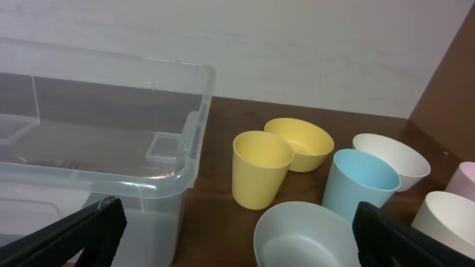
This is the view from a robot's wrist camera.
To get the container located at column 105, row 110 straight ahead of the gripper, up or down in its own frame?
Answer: Down.
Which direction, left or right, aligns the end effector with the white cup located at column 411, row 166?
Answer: Right.
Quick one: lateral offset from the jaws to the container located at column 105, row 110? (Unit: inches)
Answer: 8.4 inches to the left.
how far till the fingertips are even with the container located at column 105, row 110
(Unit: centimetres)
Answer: 29.4 centimetres.
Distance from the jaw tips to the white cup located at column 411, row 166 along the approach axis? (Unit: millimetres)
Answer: 264 millimetres.
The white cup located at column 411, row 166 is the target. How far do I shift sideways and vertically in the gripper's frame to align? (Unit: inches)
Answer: 11.3 inches to the right, then 5.6 inches down.
